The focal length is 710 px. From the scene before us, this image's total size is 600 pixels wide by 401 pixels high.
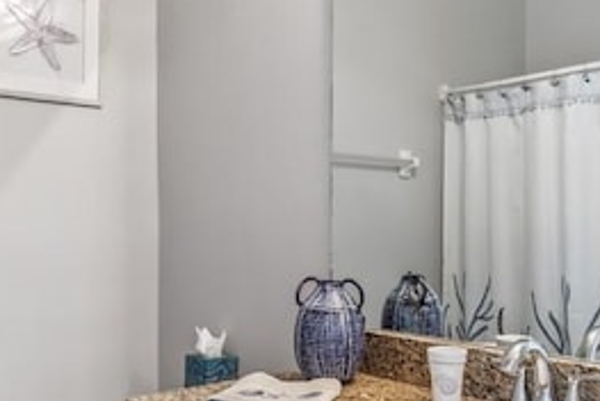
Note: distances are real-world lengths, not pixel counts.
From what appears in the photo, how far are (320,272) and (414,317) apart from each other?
0.30 m

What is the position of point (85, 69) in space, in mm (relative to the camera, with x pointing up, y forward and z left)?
(413, 2283, 680)

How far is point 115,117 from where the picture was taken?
2.37m

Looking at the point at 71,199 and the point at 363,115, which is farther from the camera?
the point at 71,199

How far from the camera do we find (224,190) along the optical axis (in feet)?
7.11

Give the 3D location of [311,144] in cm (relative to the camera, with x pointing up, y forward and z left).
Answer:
(15, 189, -3)

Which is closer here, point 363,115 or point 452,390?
point 452,390

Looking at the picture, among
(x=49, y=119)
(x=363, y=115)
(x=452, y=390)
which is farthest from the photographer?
(x=49, y=119)

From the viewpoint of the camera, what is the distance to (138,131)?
7.95 feet

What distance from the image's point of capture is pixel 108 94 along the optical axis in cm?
235

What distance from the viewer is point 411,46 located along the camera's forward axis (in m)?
1.68

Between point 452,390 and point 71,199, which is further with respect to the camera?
point 71,199

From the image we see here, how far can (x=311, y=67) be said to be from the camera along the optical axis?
74.7 inches

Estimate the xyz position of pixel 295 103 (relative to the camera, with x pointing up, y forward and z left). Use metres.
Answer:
(0.26, 1.94, 0.01)

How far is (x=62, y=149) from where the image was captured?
2.25 metres

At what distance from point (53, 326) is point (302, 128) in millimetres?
1010

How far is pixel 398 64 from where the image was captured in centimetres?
171

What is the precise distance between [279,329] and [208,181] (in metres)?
0.54

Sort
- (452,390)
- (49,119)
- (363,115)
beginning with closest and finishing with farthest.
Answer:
(452,390)
(363,115)
(49,119)

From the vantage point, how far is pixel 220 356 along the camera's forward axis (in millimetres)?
2046

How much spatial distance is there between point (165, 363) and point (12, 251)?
63 cm

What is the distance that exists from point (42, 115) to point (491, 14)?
1.39 meters

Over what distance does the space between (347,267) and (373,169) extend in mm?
251
